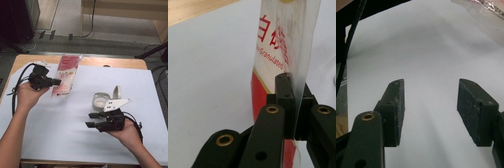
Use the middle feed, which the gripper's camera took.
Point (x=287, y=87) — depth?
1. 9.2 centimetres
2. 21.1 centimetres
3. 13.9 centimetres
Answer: 1
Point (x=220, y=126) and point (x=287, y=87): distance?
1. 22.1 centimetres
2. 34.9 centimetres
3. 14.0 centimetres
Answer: 3
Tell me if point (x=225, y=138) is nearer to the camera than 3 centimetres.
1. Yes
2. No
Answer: 2
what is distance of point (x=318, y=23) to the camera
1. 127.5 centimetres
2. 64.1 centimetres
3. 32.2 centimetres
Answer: 3
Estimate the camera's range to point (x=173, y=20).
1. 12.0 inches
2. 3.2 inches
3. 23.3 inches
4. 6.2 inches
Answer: 1
